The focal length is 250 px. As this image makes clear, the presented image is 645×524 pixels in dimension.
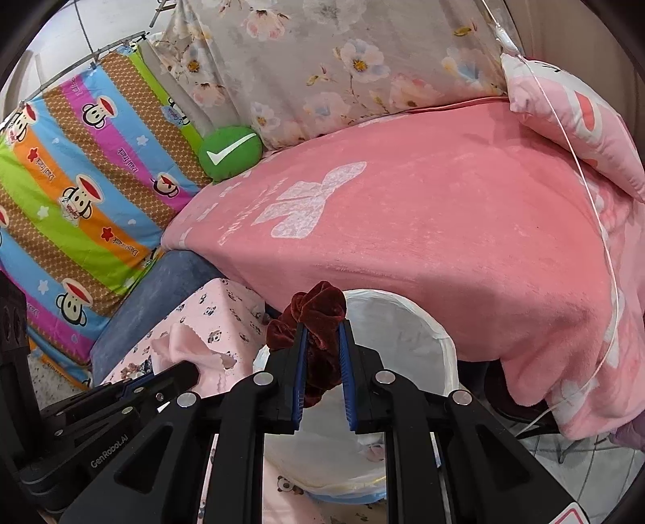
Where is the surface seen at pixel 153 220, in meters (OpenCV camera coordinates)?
(-0.822, -0.246, 0.986)

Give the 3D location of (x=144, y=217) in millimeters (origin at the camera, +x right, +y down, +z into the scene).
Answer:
(-851, -253, 940)

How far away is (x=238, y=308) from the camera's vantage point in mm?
530

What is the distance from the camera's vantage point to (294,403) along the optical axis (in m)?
0.071

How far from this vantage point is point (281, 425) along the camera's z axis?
0.065 metres

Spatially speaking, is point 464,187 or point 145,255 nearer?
point 464,187

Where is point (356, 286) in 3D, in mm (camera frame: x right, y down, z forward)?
(48, 23, 364)

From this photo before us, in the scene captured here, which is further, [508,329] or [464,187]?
[464,187]

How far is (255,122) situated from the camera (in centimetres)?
103.8

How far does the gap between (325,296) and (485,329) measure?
0.251 metres

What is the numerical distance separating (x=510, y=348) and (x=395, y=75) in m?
0.808

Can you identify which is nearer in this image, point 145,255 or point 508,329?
point 508,329

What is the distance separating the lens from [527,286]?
0.199m

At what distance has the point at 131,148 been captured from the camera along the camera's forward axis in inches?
31.83

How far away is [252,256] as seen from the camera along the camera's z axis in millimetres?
500

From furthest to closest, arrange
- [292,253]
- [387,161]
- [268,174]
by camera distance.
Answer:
[268,174]
[387,161]
[292,253]

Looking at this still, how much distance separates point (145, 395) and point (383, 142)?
0.678m

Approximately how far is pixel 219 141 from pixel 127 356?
1092mm

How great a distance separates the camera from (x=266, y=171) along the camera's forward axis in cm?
89.8

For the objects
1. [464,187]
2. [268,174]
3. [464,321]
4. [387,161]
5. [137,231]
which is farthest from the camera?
[137,231]

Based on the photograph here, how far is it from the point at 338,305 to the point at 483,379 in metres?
0.471

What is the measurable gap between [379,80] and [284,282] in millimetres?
723

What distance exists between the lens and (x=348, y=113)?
32.37 inches
